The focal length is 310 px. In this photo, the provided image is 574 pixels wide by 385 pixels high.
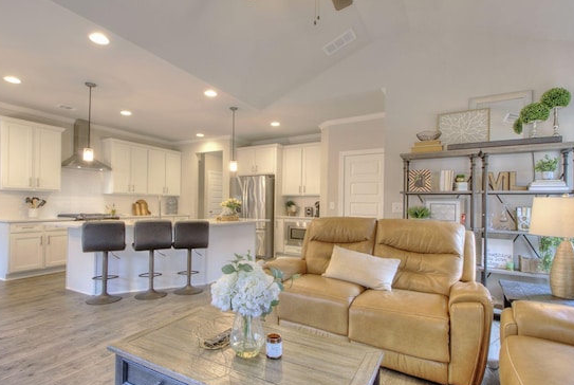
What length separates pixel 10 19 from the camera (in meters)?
2.39

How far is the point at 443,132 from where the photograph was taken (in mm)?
3675

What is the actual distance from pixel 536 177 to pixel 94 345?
14.4 feet

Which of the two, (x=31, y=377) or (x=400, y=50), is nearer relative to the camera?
(x=31, y=377)

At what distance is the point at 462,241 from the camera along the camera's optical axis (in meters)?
2.63

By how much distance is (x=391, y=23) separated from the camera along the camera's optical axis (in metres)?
3.71

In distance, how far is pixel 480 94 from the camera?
3.57 m

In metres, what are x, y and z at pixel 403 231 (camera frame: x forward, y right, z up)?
(2.83, 1.05, -0.36)

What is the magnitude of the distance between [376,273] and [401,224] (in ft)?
1.87

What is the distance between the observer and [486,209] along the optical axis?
3.29m

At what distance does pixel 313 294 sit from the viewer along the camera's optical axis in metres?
2.42

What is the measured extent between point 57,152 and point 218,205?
3328mm

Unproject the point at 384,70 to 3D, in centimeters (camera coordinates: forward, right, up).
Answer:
(399, 123, 155)

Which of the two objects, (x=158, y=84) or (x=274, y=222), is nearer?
(x=158, y=84)

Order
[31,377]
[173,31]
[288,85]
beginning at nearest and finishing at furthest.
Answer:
[31,377] < [173,31] < [288,85]

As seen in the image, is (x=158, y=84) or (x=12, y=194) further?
(x=12, y=194)

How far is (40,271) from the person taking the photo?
15.2 feet

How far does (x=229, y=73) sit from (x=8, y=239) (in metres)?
3.98

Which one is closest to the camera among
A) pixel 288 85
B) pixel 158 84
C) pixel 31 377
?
pixel 31 377

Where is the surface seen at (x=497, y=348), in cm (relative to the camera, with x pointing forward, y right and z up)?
(260, 175, -130)

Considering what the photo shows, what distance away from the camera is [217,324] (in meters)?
1.72

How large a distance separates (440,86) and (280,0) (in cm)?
213

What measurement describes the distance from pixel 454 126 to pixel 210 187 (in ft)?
17.3
